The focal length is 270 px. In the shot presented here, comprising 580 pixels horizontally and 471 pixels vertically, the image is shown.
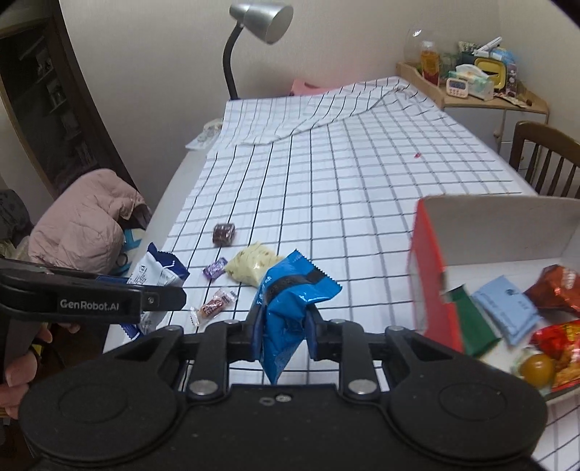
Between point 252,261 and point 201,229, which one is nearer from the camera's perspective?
point 252,261

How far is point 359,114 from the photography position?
0.709 meters

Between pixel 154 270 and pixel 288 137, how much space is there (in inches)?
22.55

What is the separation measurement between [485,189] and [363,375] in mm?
504

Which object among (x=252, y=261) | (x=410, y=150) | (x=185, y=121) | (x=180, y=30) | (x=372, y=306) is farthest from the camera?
(x=185, y=121)

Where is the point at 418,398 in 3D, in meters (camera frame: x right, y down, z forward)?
(0.030, 0.034, 0.049)

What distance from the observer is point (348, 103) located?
747 mm

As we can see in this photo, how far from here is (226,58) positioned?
27.50 inches

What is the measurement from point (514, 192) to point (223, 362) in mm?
565

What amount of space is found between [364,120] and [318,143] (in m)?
0.188

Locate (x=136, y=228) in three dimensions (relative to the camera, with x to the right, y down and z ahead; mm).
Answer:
(-633, -77, 1026)

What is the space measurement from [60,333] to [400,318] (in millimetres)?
1828

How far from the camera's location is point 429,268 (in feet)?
0.724

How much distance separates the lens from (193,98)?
92.2 cm

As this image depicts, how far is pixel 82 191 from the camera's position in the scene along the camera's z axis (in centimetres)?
81.4

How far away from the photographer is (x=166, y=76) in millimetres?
840

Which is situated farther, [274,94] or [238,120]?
[274,94]

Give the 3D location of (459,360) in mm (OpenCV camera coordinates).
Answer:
(50, 33, 60)

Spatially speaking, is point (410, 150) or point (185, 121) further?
point (185, 121)

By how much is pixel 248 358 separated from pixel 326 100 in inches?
34.38

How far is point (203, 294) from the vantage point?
14.41 inches

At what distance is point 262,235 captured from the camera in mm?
426

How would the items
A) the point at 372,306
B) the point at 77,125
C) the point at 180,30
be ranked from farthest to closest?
the point at 77,125 > the point at 180,30 > the point at 372,306
